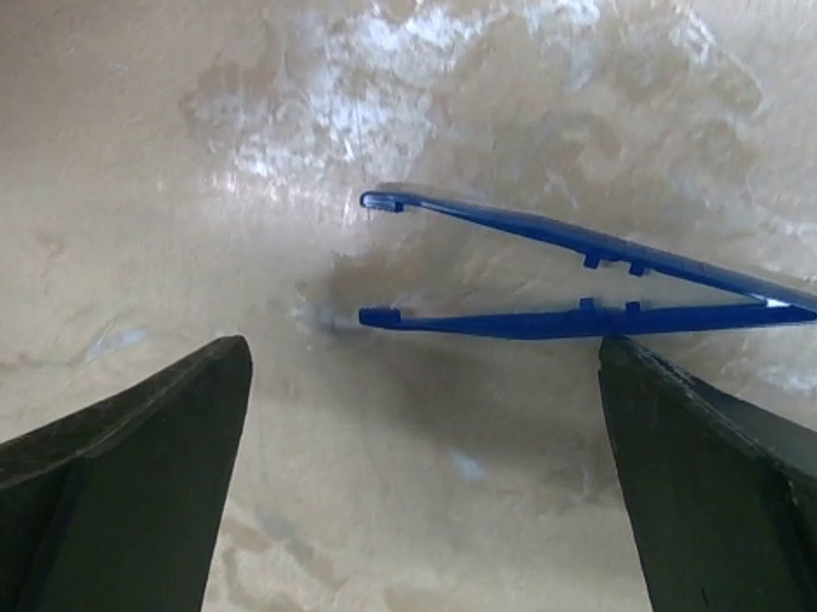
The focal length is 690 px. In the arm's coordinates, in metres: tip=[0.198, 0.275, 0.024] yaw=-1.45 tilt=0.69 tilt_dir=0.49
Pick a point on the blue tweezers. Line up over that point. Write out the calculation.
Blue tweezers: at (774, 304)
Going straight down, the gripper lands at: (439, 335)
Error right in the image ≈ 0.072 m
Error up in the image ≈ 0.012 m
Image right, in the arm's axes = (cos(yaw), sin(yaw)) = (cos(-1.45), sin(-1.45)) = (0.121, -0.993)
Image up, in the arm's axes = (-sin(yaw), cos(yaw)) = (0.993, 0.121)
Move = error right * image right + error up * image up = 0.072 * (0.121, -0.993) + 0.012 * (0.993, 0.121) = (0.021, -0.070) m
New position = tip + move = (0.198, 0.275) + (0.021, -0.070) = (0.219, 0.205) m
Distance to move = sqrt(0.021^2 + (-0.070)^2) = 0.073 m
Lined up already (within 0.02 m)? 0.073 >= 0.02, so no
